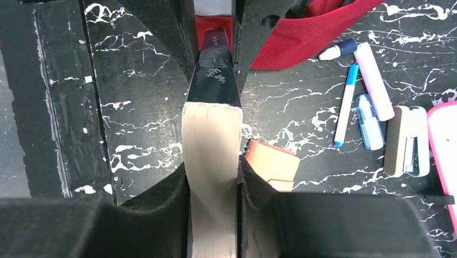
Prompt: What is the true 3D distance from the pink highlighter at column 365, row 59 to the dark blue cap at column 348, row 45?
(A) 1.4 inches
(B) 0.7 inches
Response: (A)

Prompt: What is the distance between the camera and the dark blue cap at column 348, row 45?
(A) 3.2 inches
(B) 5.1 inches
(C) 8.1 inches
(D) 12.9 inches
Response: (D)

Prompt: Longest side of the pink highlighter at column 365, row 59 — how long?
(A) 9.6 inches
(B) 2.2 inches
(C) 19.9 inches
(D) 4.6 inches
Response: (D)

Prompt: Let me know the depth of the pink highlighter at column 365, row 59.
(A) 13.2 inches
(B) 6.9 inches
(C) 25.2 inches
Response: (A)

